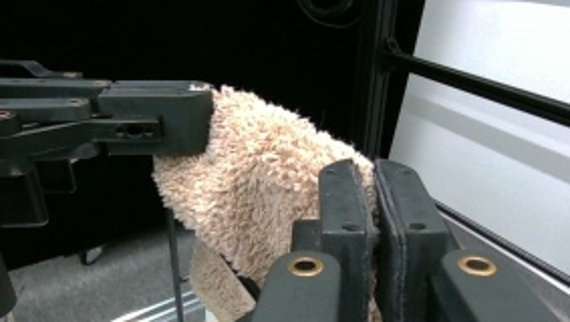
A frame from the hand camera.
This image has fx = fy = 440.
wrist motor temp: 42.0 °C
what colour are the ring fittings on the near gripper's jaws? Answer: brass / gold
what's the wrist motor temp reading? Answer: 42.0 °C
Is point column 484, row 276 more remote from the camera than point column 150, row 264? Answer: No.
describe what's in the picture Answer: A fluffy beige cloth is held up between two black robot grippers, with a dark backdrop, a black metal frame and a grey floor behind.
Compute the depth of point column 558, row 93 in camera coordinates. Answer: 1.1 m.
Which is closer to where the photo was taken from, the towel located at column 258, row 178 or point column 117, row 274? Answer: The towel located at column 258, row 178.
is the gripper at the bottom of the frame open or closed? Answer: It's closed or nearly closed, with the jaws close together.
